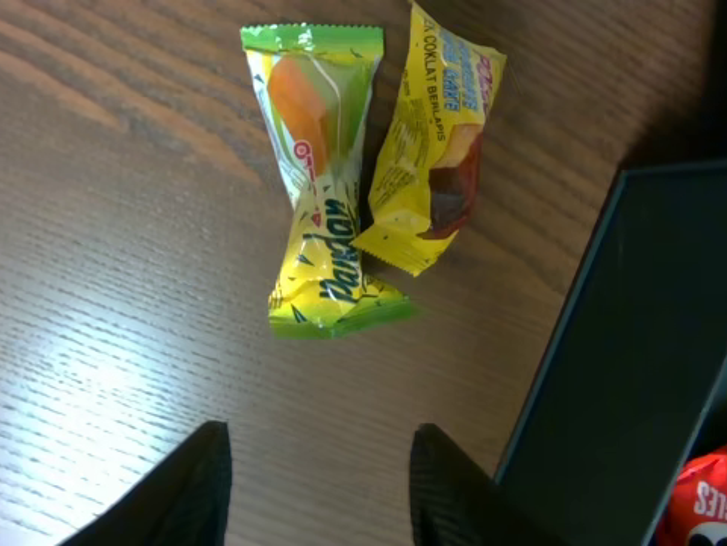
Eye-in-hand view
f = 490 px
1. To aim at the yellow packet located at (426,175), where should the TCP go, across and up or down? Use centimeters. Answer in a sentence.
That's 4.3 cm to the right and 2.2 cm up.
2. What's the remaining forward stroke to the yellow packet located at (426,175)? Use centimeters. Tell me briefly.
11.9 cm in the pointing direction.
3. Estimate the straight-line distance from the gripper tips to the green-and-yellow snack packet located at (311,61). Use centimeters. Tell me briefly.
Looks like 15.0 cm.
